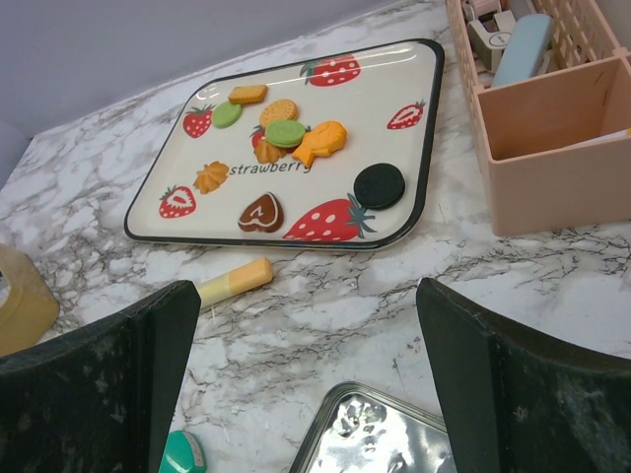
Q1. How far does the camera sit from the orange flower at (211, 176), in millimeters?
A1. 452 millimeters

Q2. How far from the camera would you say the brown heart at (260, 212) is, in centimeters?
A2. 38.6 centimeters

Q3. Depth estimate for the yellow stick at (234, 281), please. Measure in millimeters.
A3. 349 millimeters

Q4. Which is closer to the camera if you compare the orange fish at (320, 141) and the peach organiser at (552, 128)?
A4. The peach organiser

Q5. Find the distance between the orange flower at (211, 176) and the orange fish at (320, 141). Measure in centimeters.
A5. 14.2 centimeters

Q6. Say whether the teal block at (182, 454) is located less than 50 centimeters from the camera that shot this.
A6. Yes

